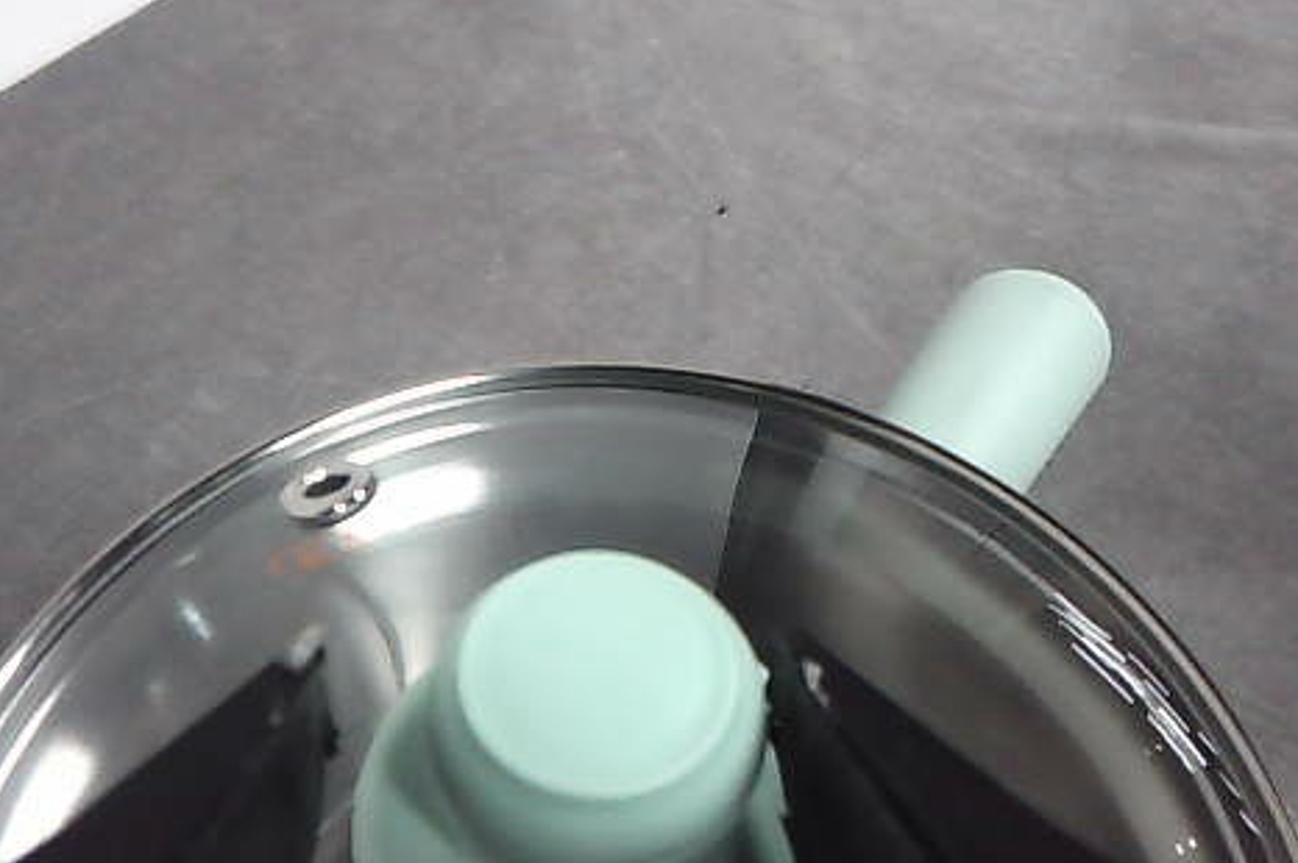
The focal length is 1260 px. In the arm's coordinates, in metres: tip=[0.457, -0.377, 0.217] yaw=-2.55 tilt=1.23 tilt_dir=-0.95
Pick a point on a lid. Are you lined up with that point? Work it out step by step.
Lid: at (366, 527)
Where the gripper would land if lowered vertically: (560, 678)
Offset right in the picture ≈ -0.032 m
Offset up in the picture ≈ 0.058 m
Picture right, in the arm's axes = (cos(yaw), sin(yaw)) = (cos(-2.55), sin(-2.55)) = (-0.830, -0.558)
Picture up, in the arm's axes = (-sin(yaw), cos(yaw)) = (0.558, -0.830)
Move = offset right × picture right + offset up × picture up = -0.032 × (-0.830, -0.558) + 0.058 × (0.558, -0.830) = (0.059, -0.030) m
New position = tip + move = (0.457, -0.377) + (0.059, -0.030) = (0.516, -0.407) m
Length of the move = √(0.059² + (-0.030)²) = 0.066 m
Lined up (within 0.02 m)? 0.066 ≥ 0.02, so no
